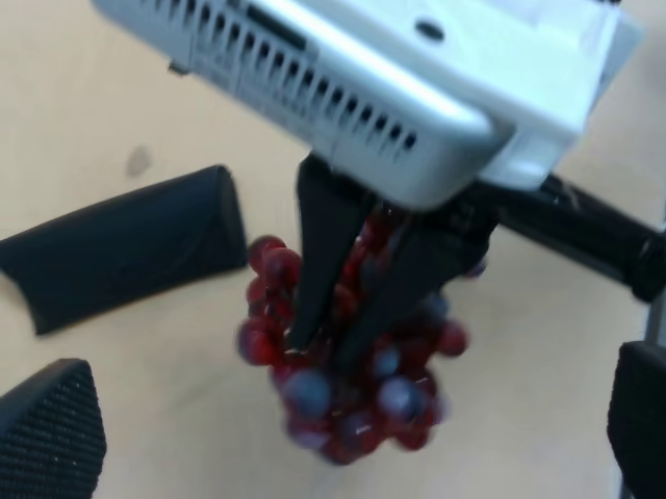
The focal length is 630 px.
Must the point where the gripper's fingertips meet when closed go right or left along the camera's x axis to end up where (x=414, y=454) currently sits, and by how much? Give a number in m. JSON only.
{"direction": "right", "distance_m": 0.047}

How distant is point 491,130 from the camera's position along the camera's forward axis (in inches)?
3.98

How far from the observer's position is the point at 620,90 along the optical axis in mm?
434

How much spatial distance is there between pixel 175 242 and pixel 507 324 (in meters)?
0.229

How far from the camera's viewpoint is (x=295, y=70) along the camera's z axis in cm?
10.7

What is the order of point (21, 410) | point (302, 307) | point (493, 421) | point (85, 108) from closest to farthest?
point (21, 410) → point (302, 307) → point (493, 421) → point (85, 108)

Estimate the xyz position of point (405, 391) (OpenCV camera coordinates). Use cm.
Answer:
(2.5, 5.0, 22.7)

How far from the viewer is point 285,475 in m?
0.419

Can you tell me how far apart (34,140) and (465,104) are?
0.459 m

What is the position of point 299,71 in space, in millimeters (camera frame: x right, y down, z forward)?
(-6, -30, 106)

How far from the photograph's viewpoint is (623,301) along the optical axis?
41.2 cm

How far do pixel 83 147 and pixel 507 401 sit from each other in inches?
13.85

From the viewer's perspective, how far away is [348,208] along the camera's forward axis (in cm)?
17.2

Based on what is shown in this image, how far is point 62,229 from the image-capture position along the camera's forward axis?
1.423 ft

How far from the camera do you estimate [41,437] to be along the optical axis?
0.099 meters

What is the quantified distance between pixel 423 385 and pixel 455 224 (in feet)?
0.287

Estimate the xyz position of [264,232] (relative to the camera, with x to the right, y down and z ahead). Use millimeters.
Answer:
(-51, -13, 450)

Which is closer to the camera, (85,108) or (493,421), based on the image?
(493,421)

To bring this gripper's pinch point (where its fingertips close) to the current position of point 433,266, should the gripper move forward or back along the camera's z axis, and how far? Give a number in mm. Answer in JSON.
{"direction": "forward", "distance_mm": 56}

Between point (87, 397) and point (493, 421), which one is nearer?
point (87, 397)

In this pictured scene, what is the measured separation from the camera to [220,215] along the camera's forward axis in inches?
17.22

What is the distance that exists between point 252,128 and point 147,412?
21.2 centimetres

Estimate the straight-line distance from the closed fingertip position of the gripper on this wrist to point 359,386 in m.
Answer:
0.114

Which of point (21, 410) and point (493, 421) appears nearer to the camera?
point (21, 410)

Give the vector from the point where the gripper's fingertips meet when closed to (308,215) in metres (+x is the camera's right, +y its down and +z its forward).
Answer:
(-0.012, -0.038, 0.060)

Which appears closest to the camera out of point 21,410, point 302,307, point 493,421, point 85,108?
point 21,410

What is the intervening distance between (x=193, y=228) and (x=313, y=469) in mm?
180
